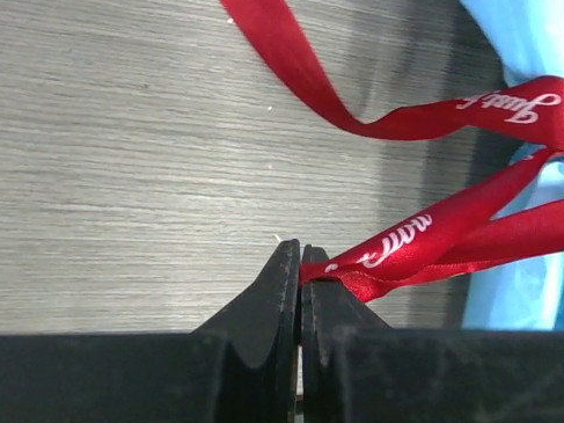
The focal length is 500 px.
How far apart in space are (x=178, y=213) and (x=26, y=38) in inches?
4.08

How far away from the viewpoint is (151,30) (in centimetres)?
22.4

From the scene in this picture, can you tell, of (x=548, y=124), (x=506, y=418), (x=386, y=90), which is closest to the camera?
(x=506, y=418)

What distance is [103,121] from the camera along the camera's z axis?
23.4 centimetres

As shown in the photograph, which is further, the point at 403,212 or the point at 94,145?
the point at 403,212

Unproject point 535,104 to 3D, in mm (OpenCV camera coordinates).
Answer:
(106, -45, 202)

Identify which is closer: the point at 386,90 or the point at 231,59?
the point at 231,59

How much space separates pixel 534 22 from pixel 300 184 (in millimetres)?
135

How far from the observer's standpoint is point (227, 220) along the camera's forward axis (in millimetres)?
268

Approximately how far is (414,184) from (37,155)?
197 mm

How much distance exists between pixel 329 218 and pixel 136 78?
12.5cm

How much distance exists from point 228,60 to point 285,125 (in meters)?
0.043

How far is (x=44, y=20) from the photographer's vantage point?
8.35 inches

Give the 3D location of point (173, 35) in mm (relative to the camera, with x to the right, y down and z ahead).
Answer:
(-49, -80, 226)

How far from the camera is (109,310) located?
0.888 feet

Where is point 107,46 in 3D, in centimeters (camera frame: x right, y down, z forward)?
(-7.7, -7.3, 22.2)

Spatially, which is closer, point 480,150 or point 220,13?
point 220,13

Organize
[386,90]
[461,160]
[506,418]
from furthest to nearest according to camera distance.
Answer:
[461,160], [386,90], [506,418]

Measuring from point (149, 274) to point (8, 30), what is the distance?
131 mm

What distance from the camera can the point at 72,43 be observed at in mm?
218

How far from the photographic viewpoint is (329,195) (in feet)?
0.909

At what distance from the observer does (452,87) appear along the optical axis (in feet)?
0.888

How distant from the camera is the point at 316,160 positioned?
0.876 ft
